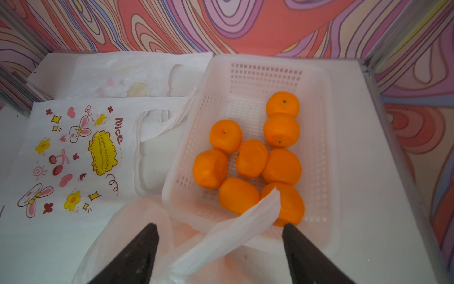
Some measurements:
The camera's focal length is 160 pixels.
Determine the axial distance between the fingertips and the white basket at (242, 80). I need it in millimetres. 378
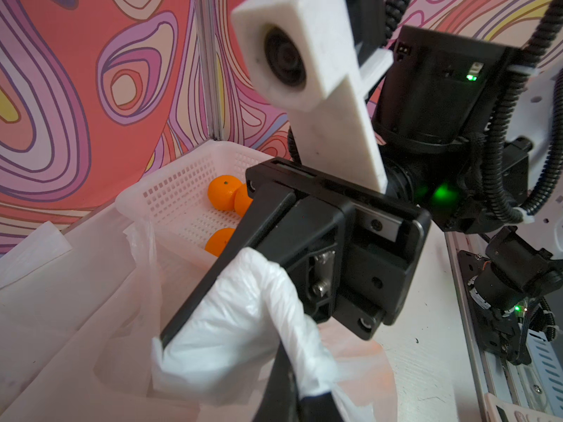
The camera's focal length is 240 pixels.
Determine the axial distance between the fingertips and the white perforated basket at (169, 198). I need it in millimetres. 337
